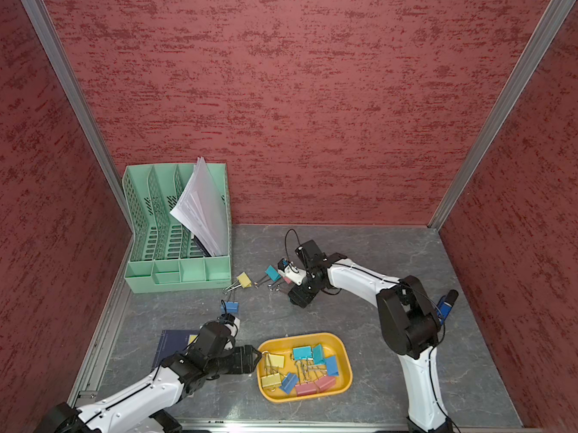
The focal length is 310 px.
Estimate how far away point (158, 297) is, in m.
1.030
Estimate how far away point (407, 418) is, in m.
0.685
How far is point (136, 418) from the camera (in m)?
0.510
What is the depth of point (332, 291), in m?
1.047
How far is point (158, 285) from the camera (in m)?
1.037
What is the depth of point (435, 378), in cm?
61.7
